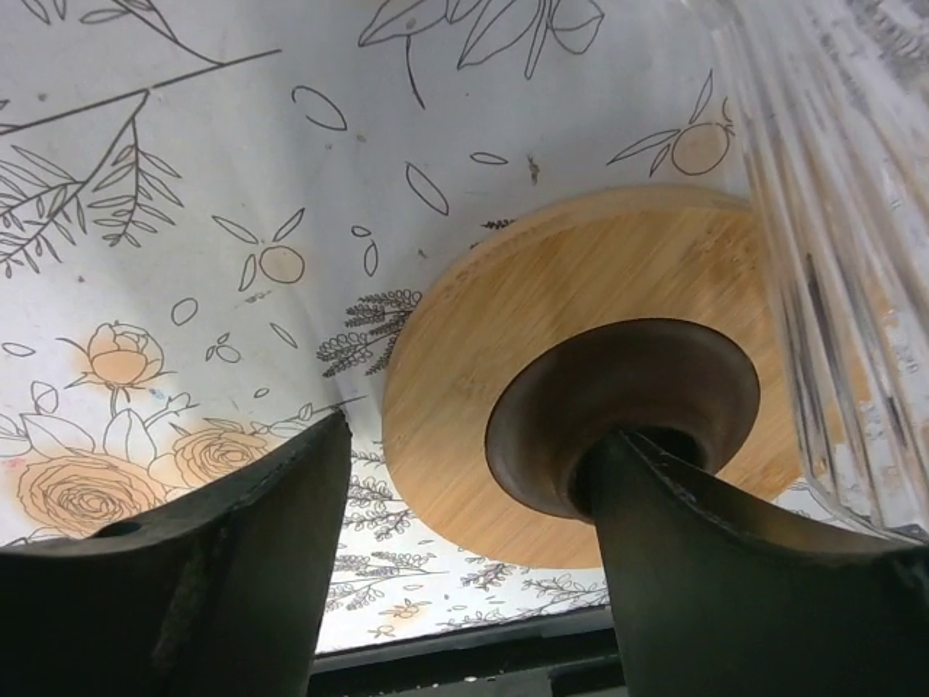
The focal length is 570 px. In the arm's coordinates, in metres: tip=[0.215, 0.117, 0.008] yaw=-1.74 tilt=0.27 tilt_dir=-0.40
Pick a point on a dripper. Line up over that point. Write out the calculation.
Dripper: at (598, 389)
Where the gripper would land: (463, 428)
Offset right in the picture ~ 0.031 m
Offset up in the picture ~ 0.020 m
Picture right, in the arm's axes = (cos(yaw), sin(yaw)) = (cos(-1.74), sin(-1.74)) = (-0.168, -0.986)
Picture up, in the arm's axes = (-sin(yaw), cos(yaw)) = (0.986, -0.168)
Move = offset right * picture right + offset up * picture up = 0.031 * (-0.168, -0.986) + 0.020 * (0.986, -0.168) = (0.015, -0.034) m
New position = tip + move = (0.215, 0.117) + (0.015, -0.034) = (0.230, 0.083) m
Length of the move = sqrt(0.015**2 + (-0.034)**2) = 0.037 m
Lined up to begin with (within 0.02 m)? 0.037 >= 0.02, so no
